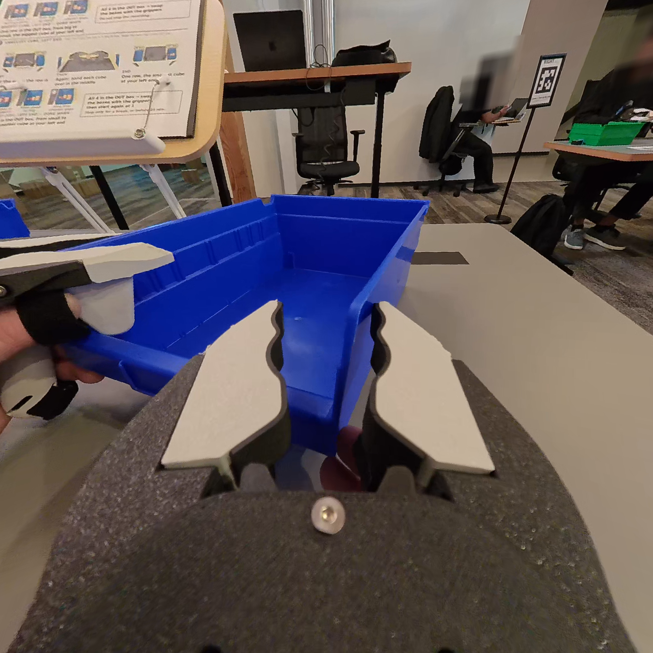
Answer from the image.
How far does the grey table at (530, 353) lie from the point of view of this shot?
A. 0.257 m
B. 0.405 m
A
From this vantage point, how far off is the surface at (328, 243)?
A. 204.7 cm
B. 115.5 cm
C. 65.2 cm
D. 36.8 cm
D
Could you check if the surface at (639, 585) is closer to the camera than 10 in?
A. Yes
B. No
A
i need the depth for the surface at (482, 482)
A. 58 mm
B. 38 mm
A
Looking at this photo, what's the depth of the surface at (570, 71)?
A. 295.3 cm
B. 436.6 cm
B
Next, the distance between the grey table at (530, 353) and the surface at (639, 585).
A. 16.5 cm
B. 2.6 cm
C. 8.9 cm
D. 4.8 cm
A
